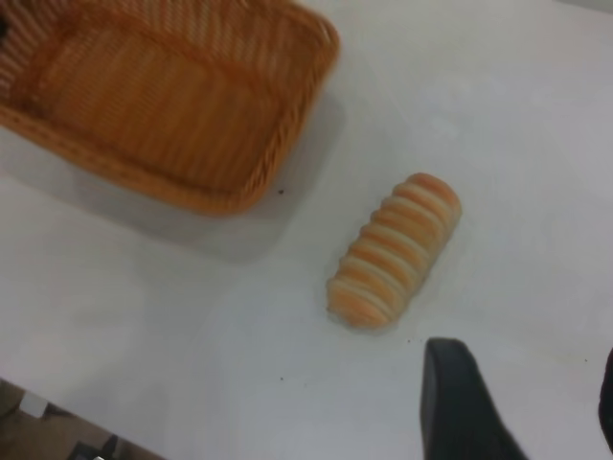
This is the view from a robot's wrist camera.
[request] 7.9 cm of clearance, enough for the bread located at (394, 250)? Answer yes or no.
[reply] Yes.
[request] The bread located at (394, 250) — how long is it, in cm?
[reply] 14.3 cm.
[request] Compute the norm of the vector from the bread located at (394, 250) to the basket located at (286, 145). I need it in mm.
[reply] 117 mm.
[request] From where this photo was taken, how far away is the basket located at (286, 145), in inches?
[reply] 17.9 in.
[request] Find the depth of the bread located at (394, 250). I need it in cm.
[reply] 45.1 cm.
